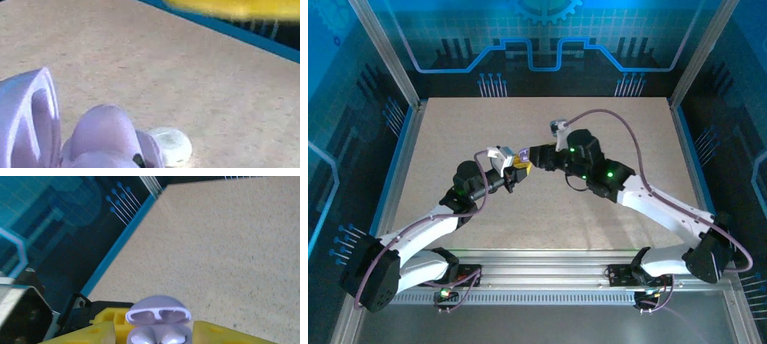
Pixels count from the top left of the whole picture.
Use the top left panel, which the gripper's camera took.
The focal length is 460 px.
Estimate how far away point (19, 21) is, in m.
0.70
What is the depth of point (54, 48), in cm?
63.8
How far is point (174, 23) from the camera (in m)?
0.76
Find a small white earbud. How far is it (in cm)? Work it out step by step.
Pixel: (171, 145)
Edges: (164, 127), (183, 162)
Apparent size = √((183 − 164)² + (162 − 127)²) = 40 px
Physical size ≈ 4.1 cm
Depth = focal length × physical size ÷ apparent size = 460 × 4.1 ÷ 40 = 47.1 cm
